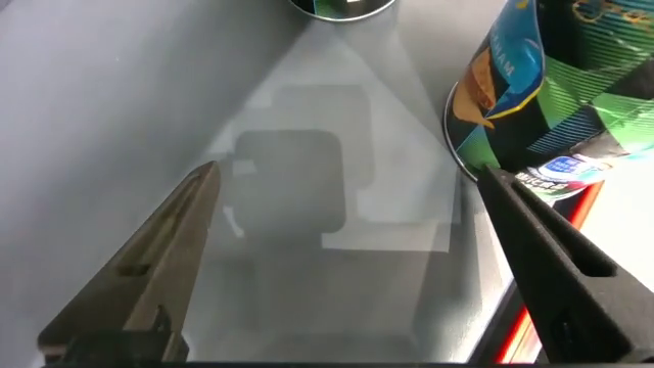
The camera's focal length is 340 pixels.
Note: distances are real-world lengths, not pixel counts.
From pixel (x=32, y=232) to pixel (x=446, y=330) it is 183 mm.
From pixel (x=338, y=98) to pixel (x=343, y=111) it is 7 mm.
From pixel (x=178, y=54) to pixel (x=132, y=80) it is 27 mm.
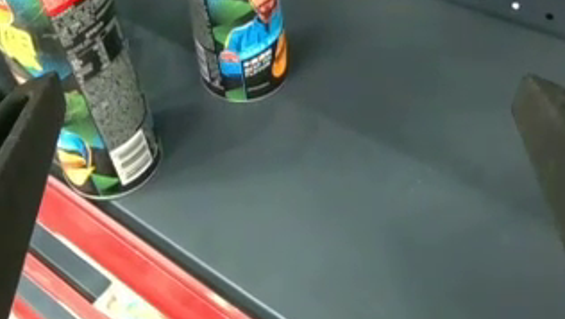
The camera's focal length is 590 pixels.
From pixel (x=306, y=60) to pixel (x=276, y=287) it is 181 mm.
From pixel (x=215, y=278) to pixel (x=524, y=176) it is 193 mm.
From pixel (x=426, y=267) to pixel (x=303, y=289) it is 68 mm.
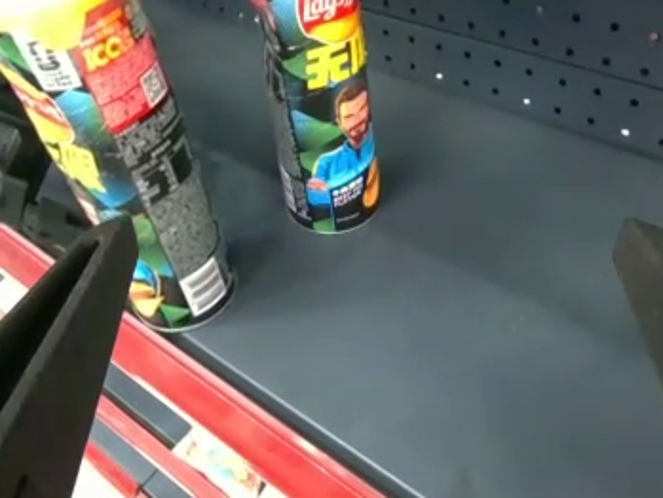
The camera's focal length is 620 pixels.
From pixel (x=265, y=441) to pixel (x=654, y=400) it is 199 mm.
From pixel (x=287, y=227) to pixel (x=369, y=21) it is 201 mm.
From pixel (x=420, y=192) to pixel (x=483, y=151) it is 63 mm.
